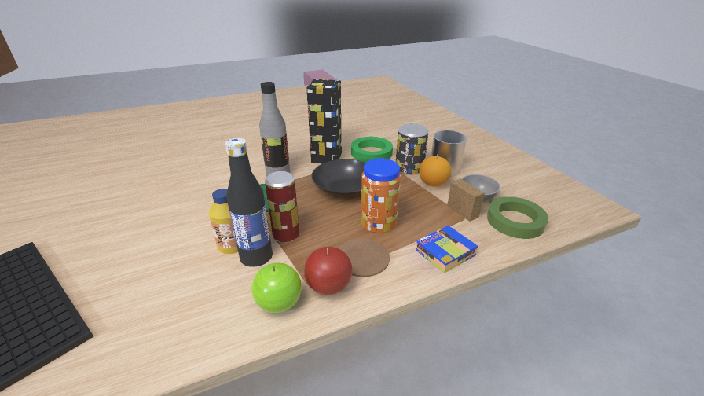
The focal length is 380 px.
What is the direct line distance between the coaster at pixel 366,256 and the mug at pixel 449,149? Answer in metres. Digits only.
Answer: 0.370
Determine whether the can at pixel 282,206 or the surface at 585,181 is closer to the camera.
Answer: can at pixel 282,206
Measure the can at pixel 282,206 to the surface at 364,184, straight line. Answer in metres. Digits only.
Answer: 0.158
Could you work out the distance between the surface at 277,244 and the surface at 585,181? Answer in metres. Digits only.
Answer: 2.275
